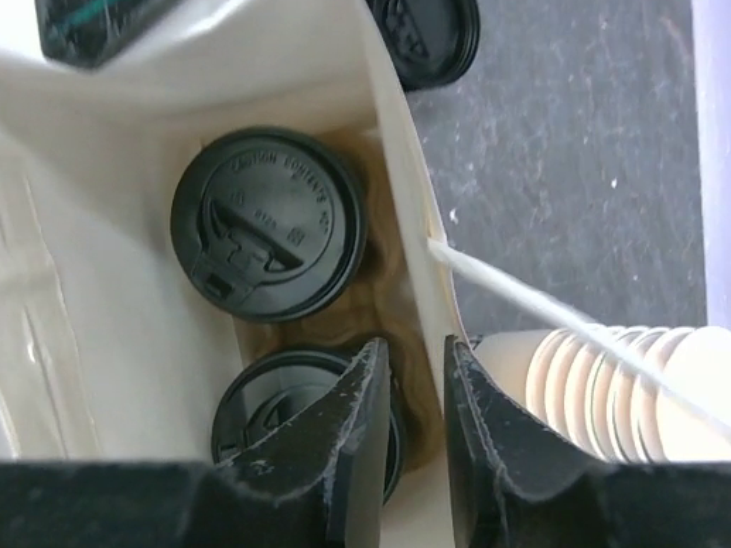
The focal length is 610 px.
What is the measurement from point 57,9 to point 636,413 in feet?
0.956

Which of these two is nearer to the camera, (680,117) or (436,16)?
(436,16)

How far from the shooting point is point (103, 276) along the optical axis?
0.781ft

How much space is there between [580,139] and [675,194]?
0.153m

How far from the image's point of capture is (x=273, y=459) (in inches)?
3.14

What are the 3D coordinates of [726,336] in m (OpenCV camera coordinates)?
(0.200, 0.035, 0.319)

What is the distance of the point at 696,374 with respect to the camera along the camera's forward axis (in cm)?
30.4

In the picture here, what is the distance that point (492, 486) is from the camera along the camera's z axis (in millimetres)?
64

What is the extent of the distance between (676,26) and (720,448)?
0.519m

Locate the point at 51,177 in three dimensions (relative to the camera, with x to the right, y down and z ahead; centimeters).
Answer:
(-10.3, -3.2, 21.2)

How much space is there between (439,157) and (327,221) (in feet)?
0.787

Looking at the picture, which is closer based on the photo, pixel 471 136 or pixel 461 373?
pixel 461 373

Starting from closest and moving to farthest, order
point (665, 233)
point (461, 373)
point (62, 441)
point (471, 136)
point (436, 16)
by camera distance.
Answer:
1. point (461, 373)
2. point (62, 441)
3. point (436, 16)
4. point (471, 136)
5. point (665, 233)

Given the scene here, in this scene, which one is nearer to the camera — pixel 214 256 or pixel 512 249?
pixel 214 256

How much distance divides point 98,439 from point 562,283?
0.429m

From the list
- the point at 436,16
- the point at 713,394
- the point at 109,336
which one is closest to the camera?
the point at 109,336

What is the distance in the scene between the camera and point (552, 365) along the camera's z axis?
0.367 m

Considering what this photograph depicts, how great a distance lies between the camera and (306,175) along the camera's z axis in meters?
0.273

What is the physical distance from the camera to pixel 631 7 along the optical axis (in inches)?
24.10

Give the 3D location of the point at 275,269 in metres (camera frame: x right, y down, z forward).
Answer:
(-0.039, -0.002, 0.278)

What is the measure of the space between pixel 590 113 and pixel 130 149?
1.520 feet

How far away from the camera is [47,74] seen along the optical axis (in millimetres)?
174

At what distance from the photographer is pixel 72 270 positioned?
0.222m
